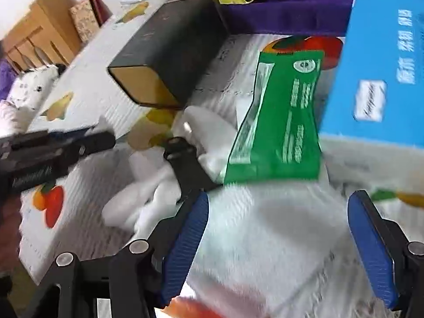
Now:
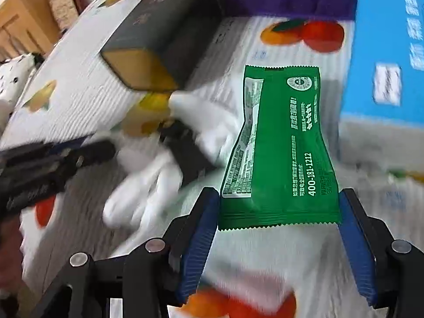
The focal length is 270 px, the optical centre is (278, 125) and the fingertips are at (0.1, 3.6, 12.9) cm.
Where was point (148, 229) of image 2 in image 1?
[140, 234]
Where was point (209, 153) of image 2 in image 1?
[210, 171]
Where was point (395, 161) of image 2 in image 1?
[383, 181]
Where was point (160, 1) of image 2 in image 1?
[164, 19]
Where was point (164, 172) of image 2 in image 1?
[162, 185]
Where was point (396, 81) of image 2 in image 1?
[379, 96]
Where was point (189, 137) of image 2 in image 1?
[193, 154]
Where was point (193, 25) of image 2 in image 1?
[196, 42]
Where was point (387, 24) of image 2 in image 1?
[376, 37]
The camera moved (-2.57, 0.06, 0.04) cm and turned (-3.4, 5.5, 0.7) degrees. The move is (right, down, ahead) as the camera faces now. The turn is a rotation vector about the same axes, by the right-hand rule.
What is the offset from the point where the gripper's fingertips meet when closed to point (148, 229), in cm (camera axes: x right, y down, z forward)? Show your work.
Same point in image 1: (140, 234)
Lens distortion: too large to triangulate
Depth by eye ~ 15.0 cm
Right of the camera ~ -8.4 cm
Down from the camera ~ 6.7 cm
Offset = (right, down, depth) - fingertips = (-8.4, 6.7, 15.0) - (0.1, 3.6, 12.9) = (-8.5, 3.1, 2.1) cm
Between the fingers? no
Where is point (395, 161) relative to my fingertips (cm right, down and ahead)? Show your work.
Same point in image 1: (383, 181)
Lens distortion: significant, but it mostly cancels in the depth
Without the rotation = (383, 181) rotated by (3.4, -5.5, -0.7) degrees = (354, 162)
Shift in x = 354 - 395 = -41 px
Pixels from centre = 354 - 278 = 76 px
Depth = (focal length * move right - pixels from centre * move ahead) / shift = (270 * (-2.57) - 76 * 0.04) / (-41) = (-693.9 - 3.04) / (-41) = -696.94 / (-41) = 17.0 cm
Right of the camera ~ 8.0 cm
Down from the camera ~ 2.5 cm
Offset = (right, down, depth) - fingertips = (8.0, 2.5, 17.0) - (0.1, 3.6, 12.9) = (7.9, -1.1, 4.1) cm
Between the fingers? no
